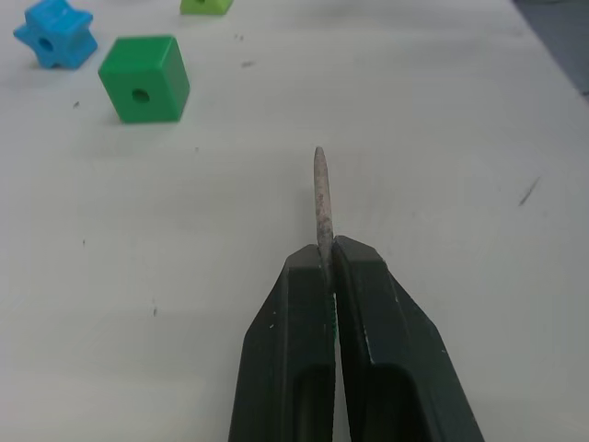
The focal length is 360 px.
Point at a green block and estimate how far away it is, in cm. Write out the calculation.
Pixel: (142, 73)
Edge pixels: (102, 81), (187, 77)
Apparent size = sqrt((187 - 102)^2 + (81 - 77)^2) = 85 px
Actual size ≈ 4.0 cm
Depth = focal length * actual size / apparent size = 360 * 4.0 / 85 = 16.9 cm
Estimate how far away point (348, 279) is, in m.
0.075
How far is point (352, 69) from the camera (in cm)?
19.5
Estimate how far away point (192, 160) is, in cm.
15.8
